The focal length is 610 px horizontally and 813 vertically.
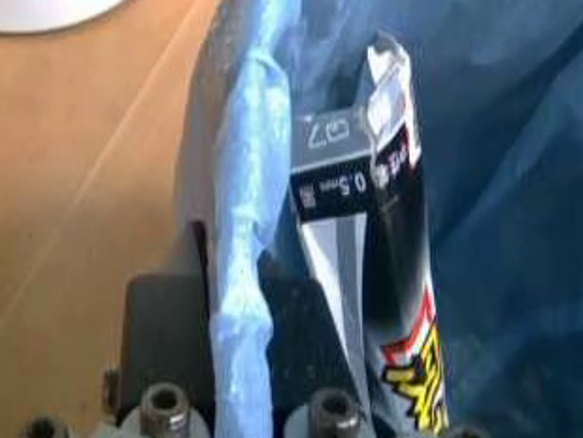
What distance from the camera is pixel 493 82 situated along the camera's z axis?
0.717ft

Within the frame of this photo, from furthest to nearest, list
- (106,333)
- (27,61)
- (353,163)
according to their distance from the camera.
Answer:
(27,61) → (106,333) → (353,163)

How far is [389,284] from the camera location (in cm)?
17.7

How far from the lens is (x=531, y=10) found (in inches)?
8.10

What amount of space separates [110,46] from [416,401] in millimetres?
427

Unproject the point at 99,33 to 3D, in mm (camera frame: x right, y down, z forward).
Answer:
(-172, -126, 536)

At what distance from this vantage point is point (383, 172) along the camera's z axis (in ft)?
0.56

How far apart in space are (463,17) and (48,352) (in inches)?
12.75

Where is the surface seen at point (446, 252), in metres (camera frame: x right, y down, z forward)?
(0.059, 0.010, 0.259)

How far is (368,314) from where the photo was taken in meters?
0.18

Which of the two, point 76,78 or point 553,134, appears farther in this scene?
point 76,78

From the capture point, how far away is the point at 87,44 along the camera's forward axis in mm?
526

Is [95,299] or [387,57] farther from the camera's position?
[95,299]

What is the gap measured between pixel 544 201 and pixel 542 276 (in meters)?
0.03

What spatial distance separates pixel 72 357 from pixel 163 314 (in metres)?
0.34

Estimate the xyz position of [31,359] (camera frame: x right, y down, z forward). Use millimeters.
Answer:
(-182, 74, 402)

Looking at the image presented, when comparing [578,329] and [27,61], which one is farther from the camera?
[27,61]

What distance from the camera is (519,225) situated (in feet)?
0.81

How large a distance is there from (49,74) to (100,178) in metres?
0.09

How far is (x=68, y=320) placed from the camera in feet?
1.39

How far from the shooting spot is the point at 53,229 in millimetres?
447

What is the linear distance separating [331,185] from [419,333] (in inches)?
1.72

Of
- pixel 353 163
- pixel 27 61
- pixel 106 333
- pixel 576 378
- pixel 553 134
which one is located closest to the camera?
pixel 353 163
